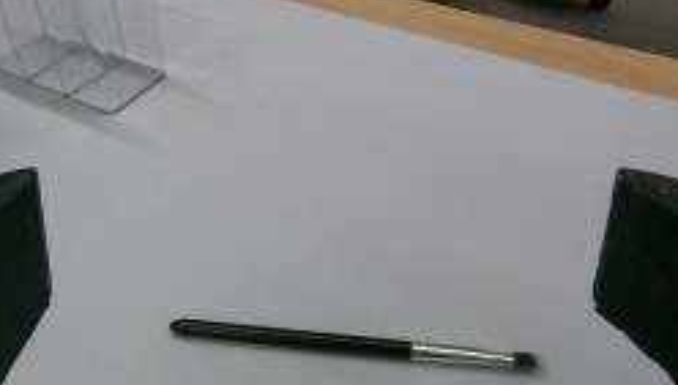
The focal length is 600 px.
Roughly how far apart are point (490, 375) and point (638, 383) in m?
0.057

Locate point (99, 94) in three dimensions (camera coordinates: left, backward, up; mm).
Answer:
(152, -358, 62)

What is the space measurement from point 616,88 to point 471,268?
195 millimetres

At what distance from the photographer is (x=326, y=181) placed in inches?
13.01

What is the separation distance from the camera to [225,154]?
1.126ft

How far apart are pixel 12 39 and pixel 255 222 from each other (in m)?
0.217

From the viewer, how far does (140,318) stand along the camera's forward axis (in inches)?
10.23

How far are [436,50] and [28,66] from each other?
287 millimetres

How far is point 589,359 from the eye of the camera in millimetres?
261

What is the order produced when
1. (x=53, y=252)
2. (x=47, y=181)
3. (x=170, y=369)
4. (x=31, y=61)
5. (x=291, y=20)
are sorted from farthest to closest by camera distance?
(x=291, y=20)
(x=31, y=61)
(x=47, y=181)
(x=53, y=252)
(x=170, y=369)

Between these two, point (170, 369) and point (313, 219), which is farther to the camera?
point (313, 219)

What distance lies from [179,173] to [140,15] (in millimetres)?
109

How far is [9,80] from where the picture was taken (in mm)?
392

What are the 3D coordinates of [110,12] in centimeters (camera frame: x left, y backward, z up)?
(13.5, -33.1, 10.7)

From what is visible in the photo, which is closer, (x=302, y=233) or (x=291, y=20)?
(x=302, y=233)

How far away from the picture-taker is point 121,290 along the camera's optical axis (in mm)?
270

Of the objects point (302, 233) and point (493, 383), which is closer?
point (493, 383)

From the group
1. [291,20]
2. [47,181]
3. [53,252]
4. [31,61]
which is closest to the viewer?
[53,252]

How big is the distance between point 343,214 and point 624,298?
0.730ft

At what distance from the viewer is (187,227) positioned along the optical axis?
30.0cm

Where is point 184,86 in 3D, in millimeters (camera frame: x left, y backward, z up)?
(106, -393, 73)

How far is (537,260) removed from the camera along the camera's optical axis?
0.298 m

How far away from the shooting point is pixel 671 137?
371 millimetres
